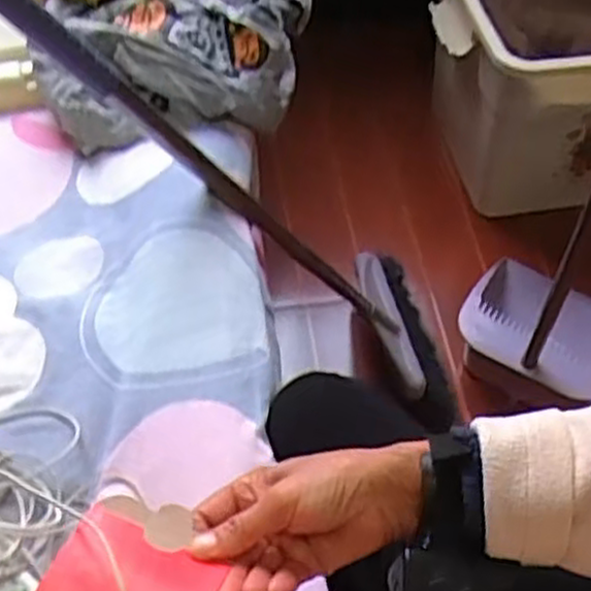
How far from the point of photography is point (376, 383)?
39.12 inches

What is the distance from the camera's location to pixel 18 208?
0.751 m

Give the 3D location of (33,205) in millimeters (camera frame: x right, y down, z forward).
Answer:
(-226, -72, 753)

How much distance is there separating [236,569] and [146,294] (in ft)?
0.951

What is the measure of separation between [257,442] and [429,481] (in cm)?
18.6

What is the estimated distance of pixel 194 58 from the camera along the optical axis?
0.763 meters

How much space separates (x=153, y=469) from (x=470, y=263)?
2.811 feet

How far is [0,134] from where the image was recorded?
31.37 inches

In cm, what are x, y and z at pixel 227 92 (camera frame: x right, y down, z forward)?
(-5.8, -17.4, 77.3)

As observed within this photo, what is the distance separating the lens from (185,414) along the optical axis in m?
0.582

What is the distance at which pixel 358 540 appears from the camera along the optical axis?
435 millimetres

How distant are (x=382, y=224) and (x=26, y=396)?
75.5 cm

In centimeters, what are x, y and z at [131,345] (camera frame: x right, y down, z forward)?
(-12.4, 4.1, 63.2)

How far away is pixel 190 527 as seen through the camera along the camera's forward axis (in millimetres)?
442

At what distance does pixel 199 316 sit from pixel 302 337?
0.578m

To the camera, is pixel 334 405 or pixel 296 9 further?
pixel 296 9

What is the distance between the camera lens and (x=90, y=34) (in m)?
0.755

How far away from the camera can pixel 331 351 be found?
1.231m

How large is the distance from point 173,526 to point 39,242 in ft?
1.167
